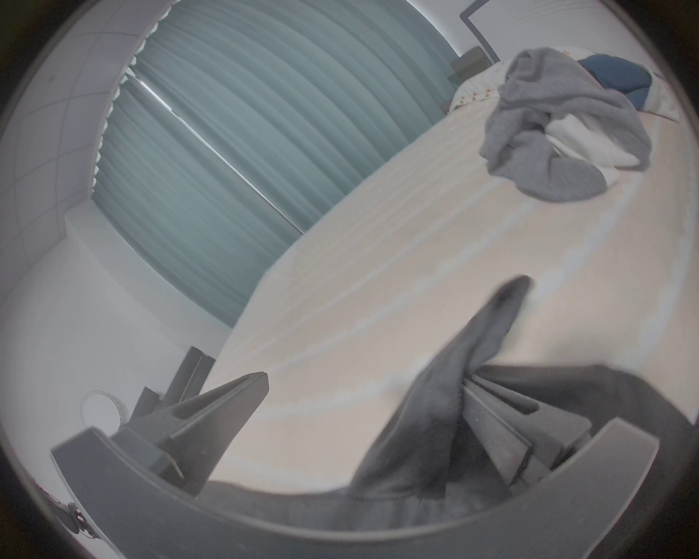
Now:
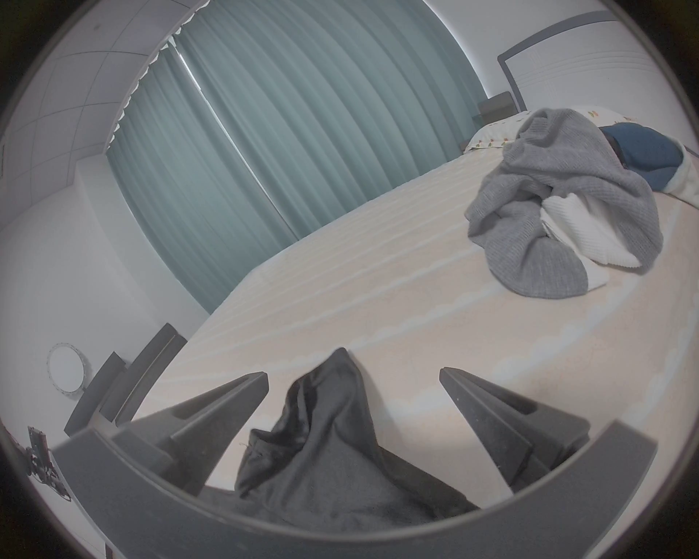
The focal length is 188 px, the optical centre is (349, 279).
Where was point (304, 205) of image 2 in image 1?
[302, 198]
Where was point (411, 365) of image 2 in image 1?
[488, 281]
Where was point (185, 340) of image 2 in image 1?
[212, 358]
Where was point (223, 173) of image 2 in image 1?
[214, 186]
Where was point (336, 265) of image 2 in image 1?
[360, 235]
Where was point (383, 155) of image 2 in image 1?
[369, 132]
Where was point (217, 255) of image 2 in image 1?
[226, 268]
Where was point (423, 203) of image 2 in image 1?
[429, 161]
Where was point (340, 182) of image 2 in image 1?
[333, 167]
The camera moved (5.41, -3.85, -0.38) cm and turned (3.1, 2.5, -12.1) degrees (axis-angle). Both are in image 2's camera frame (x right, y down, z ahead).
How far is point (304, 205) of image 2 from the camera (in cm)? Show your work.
In image 1: (302, 198)
Lens distortion: small
Corrected for the turn = (302, 198) rotated by (-3.1, -2.5, 12.1) degrees = (311, 200)
Disparity in x = 311 - 304 = 7 px, too small to triangulate
Depth ≈ 128.4 cm
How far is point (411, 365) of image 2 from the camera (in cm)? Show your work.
In image 1: (488, 281)
Lens distortion: too large to triangulate
Depth ≈ 14.3 cm
